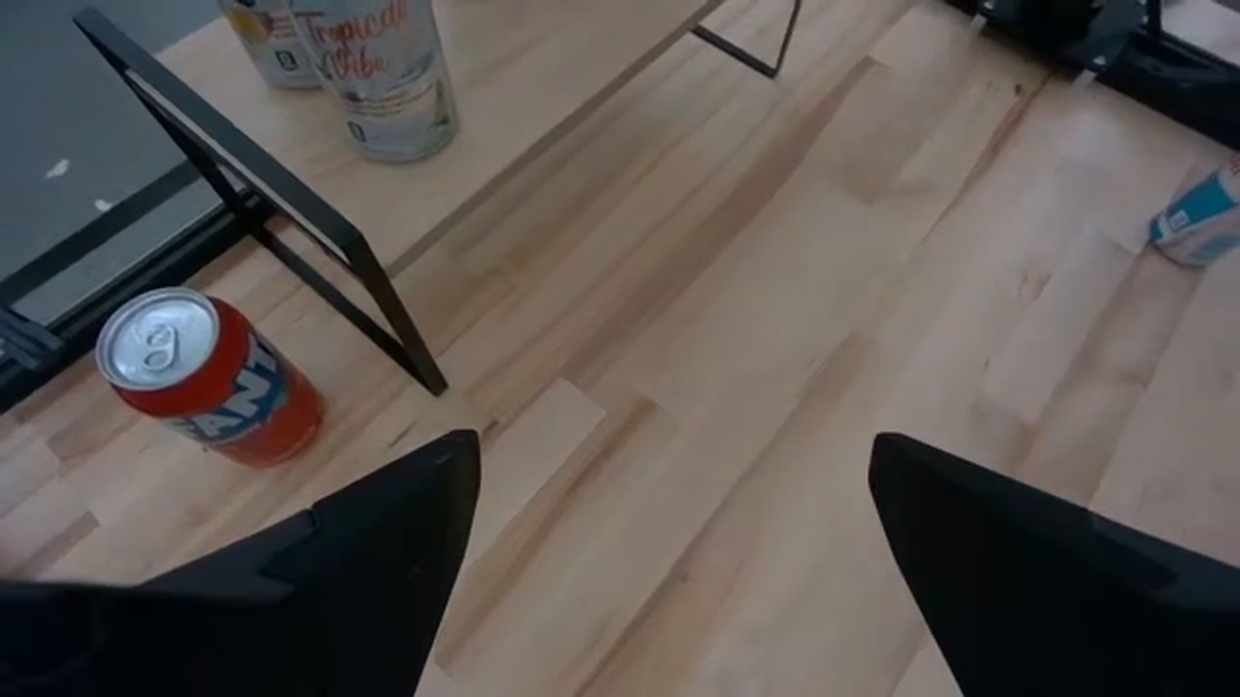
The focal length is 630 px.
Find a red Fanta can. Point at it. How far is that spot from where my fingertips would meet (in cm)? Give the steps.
Where the fingertips would meet: at (682, 463), depth ≈ 11.0 cm
Red Fanta can: at (204, 374), depth ≈ 29.1 cm
Forward = object depth − fingertip depth = 29.1 − 11.0 = 18.1 cm
Right of the fingertips ≈ -20.6 cm
Down from the fingertips ≈ -0.9 cm
Distance = √(forward² + right² + down²) = √(18.1² + (-20.6)² + (-0.9)²) = 27.4 cm
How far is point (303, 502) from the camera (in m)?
0.382
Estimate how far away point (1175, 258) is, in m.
0.487
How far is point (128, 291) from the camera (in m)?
0.417
